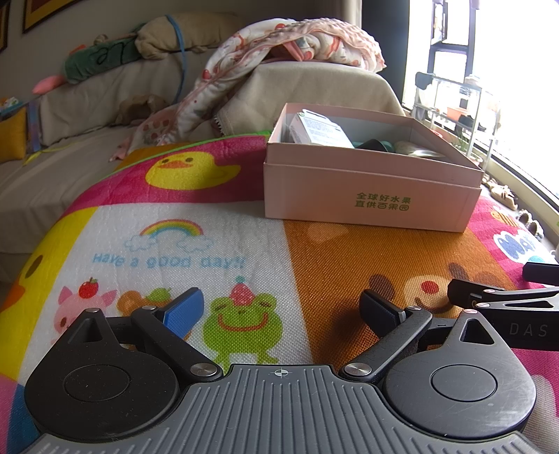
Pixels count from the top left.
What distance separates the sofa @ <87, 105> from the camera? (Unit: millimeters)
823 mm
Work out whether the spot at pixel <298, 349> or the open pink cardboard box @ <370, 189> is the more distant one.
the open pink cardboard box @ <370, 189>
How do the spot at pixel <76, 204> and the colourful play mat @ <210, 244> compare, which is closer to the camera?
the colourful play mat @ <210, 244>
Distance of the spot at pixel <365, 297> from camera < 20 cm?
yes
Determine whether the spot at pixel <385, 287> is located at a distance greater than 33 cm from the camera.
no
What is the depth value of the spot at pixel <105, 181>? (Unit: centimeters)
29.2 cm
